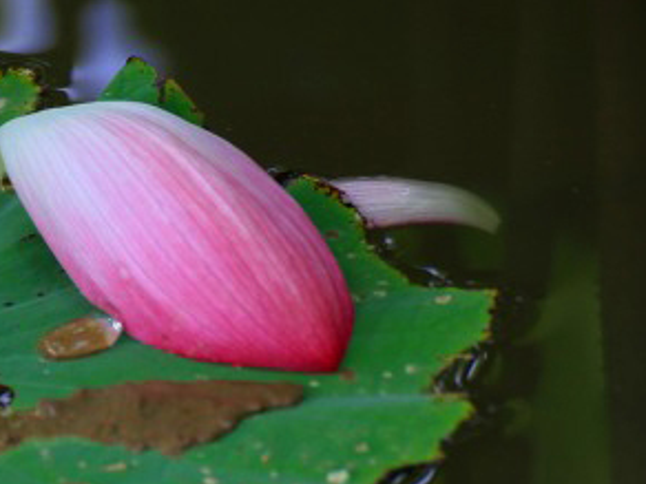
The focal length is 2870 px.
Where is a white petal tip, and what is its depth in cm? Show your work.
Pixel: (417, 204)
Endpoints: (330, 182), (501, 217)
Size in the image = √((501 − 330)² + (217 − 182)²) = 175 px
Physical size ≈ 4.6 cm
Depth = focal length × physical size / size in the image = 2870 × 4.6 / 175 = 75.4 cm
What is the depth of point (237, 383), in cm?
67.7
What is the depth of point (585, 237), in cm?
76.0
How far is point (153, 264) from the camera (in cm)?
68.7
